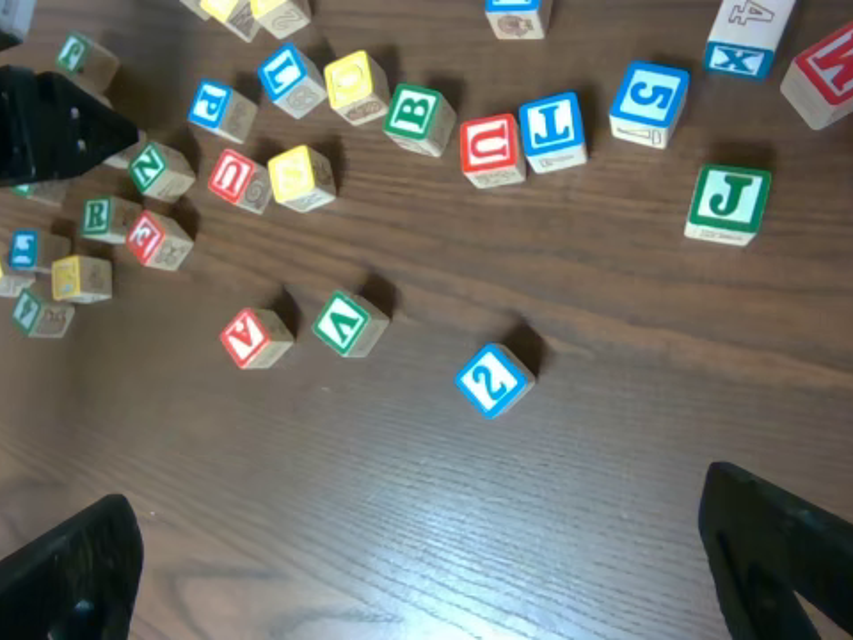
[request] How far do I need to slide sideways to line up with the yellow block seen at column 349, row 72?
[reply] left by 0.034 meters
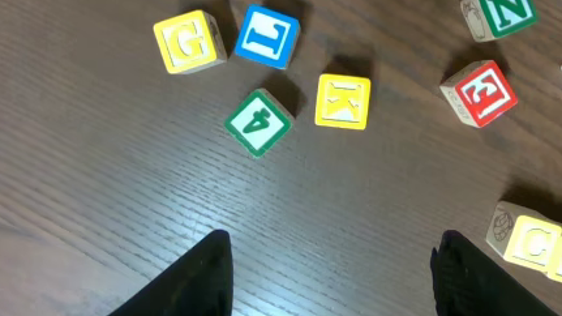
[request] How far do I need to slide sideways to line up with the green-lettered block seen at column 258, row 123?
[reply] left by 0.041 meters
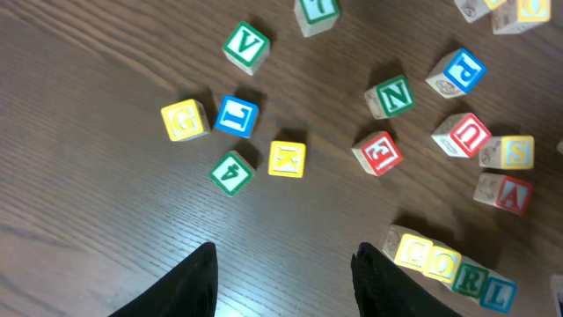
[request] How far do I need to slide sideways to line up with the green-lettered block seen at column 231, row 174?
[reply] left by 0.045 meters
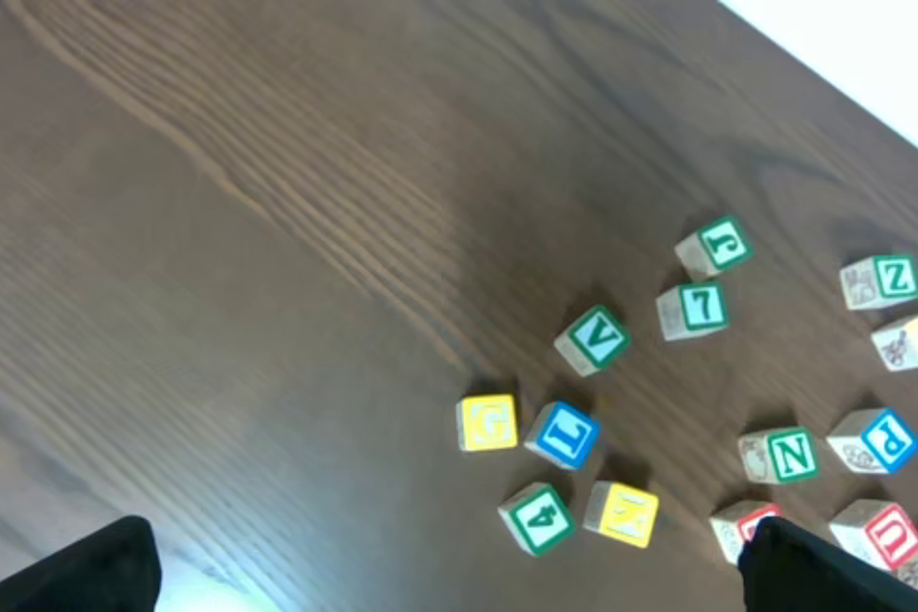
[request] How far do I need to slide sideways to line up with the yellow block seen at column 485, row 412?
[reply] right by 0.023 meters
